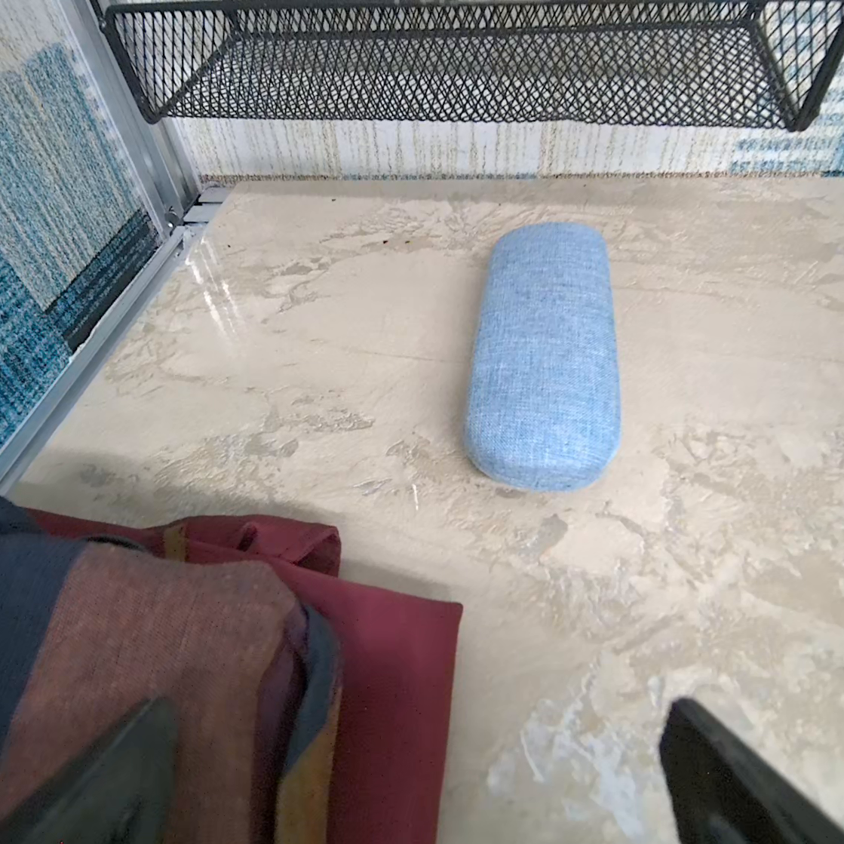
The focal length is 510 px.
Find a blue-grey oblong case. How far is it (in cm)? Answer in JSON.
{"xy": [543, 361], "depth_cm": 20.6}
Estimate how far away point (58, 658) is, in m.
0.102
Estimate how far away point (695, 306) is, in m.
0.270
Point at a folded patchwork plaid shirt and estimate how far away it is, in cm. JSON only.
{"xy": [32, 627], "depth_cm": 10.4}
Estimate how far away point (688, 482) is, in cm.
20.6
